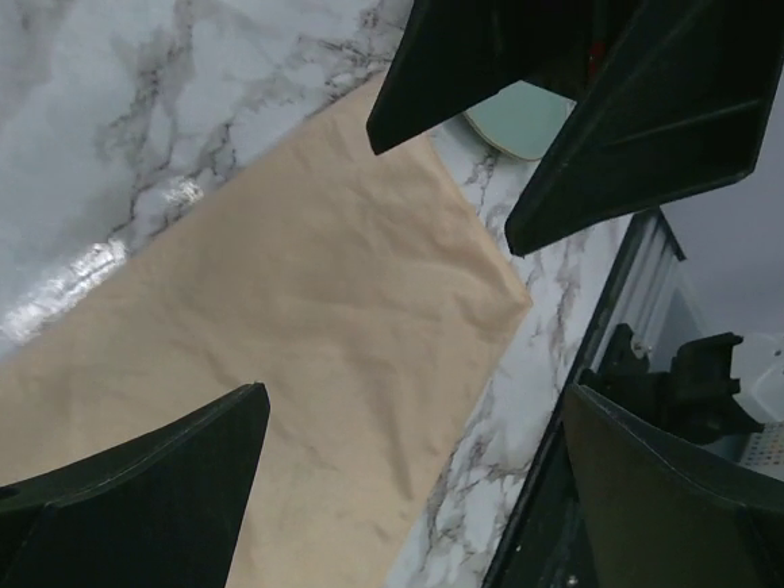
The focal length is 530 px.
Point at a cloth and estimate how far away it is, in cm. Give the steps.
Pixel: (338, 277)
Edges: (156, 240), (403, 541)
Apparent size = √((403 - 156)² + (541 - 240)²) = 389 px
Real size ≈ 24.3 cm
Distance = focal length × real size / apparent size = 530 × 24.3 / 389 = 33.1 cm
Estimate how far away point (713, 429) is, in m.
0.452
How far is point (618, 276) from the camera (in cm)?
62.9
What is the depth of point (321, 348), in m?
0.341
